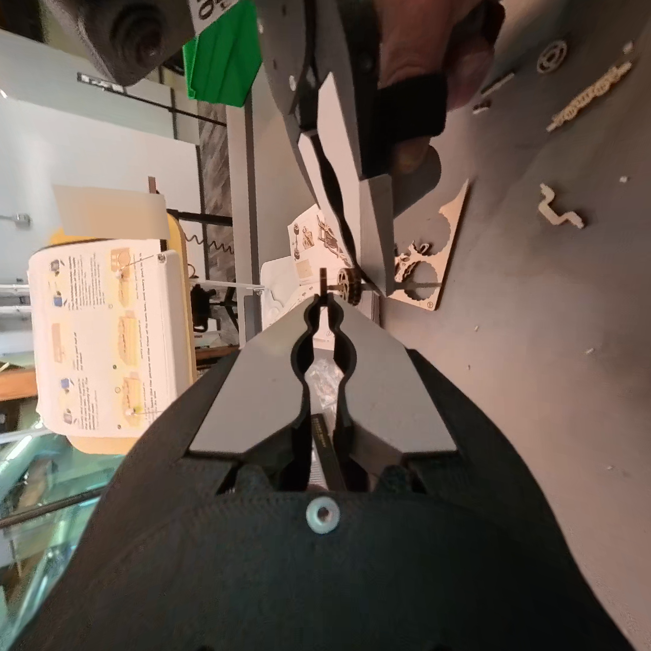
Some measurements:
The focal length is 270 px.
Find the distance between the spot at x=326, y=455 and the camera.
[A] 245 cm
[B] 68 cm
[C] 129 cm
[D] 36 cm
D
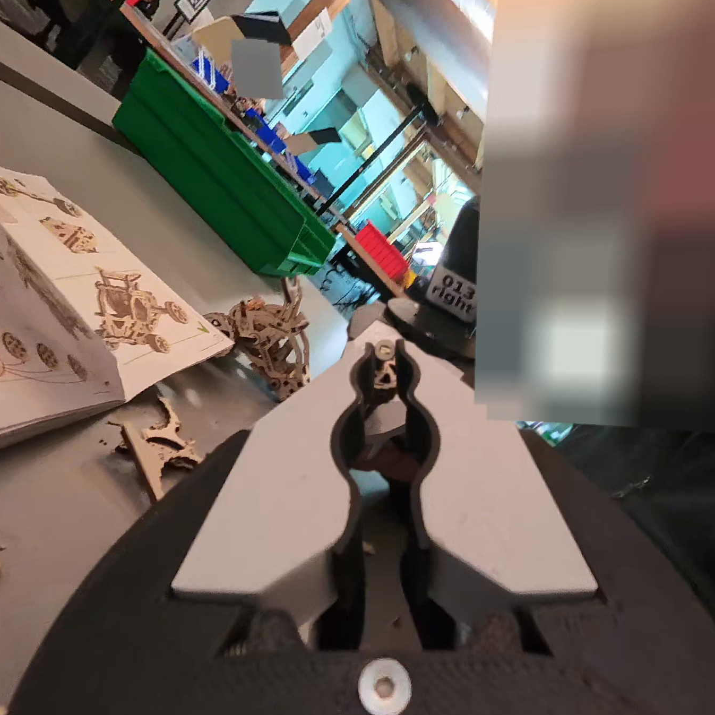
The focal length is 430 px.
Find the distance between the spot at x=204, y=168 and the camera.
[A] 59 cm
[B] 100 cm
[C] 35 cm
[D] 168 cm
A
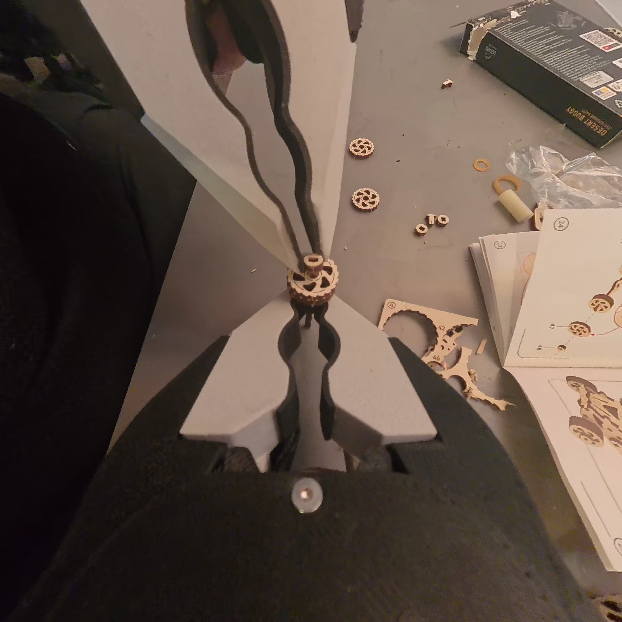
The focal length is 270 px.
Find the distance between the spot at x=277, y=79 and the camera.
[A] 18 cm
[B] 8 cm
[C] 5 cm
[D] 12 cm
B
